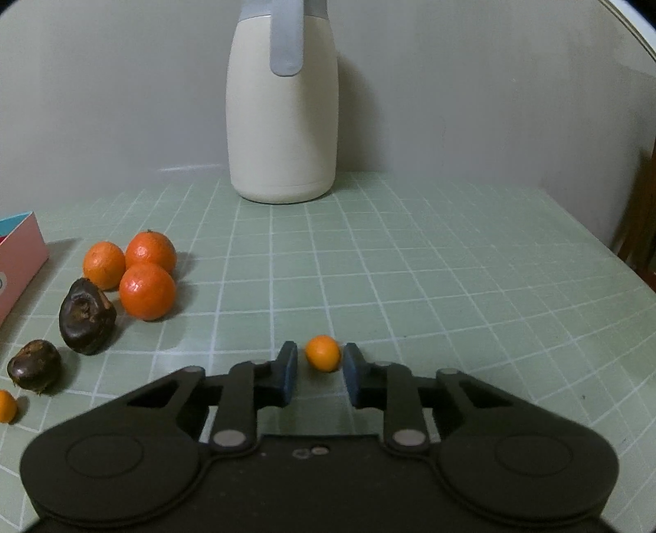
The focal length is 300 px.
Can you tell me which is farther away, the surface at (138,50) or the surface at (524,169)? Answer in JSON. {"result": "surface at (524,169)"}
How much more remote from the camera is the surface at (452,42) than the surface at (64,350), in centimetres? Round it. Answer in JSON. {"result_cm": 17}
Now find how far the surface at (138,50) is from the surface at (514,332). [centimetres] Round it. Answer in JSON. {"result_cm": 55}
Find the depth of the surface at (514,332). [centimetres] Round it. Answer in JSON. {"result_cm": 18}
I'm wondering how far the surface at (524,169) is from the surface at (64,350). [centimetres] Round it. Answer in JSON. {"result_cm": 69}
